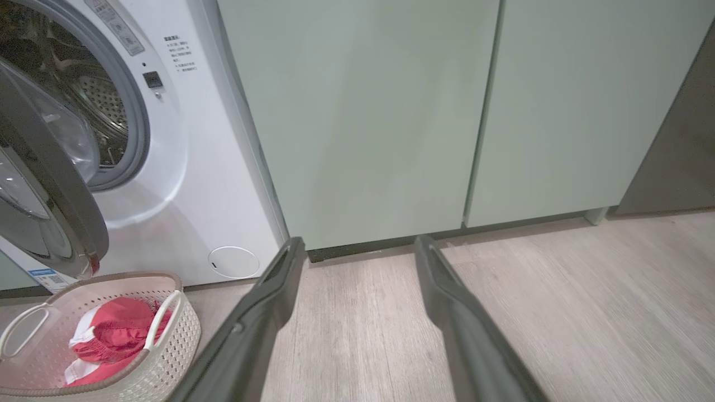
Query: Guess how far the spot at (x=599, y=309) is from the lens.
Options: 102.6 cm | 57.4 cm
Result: 57.4 cm
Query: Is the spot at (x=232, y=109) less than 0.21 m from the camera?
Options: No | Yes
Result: No
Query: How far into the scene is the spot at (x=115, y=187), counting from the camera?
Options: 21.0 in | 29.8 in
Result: 21.0 in
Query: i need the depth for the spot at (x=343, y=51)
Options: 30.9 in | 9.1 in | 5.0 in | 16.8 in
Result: 16.8 in
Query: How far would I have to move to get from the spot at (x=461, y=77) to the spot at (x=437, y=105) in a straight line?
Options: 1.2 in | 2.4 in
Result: 2.4 in
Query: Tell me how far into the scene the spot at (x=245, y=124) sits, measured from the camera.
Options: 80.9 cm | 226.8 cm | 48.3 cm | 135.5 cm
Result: 48.3 cm
